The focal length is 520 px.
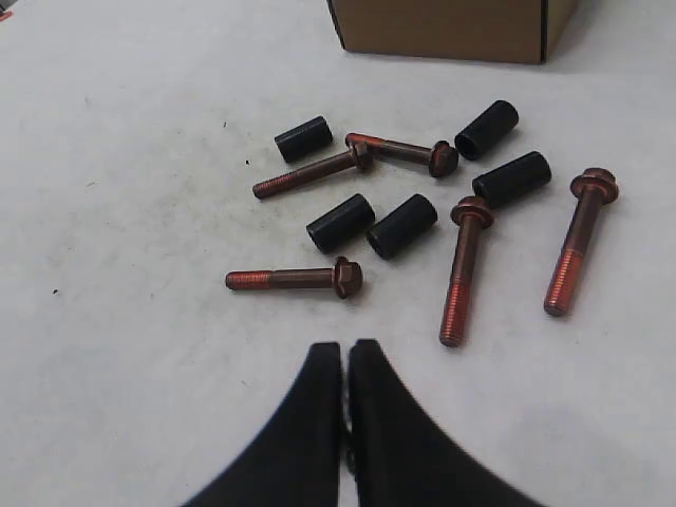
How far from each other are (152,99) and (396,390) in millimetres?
373

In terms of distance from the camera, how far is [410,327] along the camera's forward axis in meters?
0.225

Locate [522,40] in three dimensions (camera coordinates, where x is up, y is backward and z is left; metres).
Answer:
(0.115, -0.316, -0.108)

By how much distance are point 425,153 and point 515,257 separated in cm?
7.9

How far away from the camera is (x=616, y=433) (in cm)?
17.7

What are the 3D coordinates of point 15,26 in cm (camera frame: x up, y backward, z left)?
(23.4, -59.7, 37.6)

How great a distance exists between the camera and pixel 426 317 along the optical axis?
226 millimetres

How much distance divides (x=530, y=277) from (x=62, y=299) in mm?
250

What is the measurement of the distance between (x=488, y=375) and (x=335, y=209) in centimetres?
11.2

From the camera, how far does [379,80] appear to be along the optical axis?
0.341 m

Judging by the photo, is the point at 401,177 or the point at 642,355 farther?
the point at 401,177

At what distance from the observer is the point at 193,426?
0.733 feet

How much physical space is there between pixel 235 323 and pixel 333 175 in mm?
105

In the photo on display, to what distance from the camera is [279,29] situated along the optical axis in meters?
0.427

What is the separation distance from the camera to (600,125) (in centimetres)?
26.6

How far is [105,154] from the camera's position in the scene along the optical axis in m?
0.375

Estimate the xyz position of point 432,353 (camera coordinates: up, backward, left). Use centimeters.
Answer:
(-5.1, -21.5, -3.7)

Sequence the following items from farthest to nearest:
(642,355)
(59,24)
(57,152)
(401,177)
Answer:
(59,24), (57,152), (401,177), (642,355)

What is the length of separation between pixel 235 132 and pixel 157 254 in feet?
0.329

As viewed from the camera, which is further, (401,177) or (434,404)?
(401,177)

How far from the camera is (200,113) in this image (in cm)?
37.5

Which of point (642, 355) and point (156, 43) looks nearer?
point (642, 355)

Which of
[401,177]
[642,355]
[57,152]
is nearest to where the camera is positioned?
[642,355]
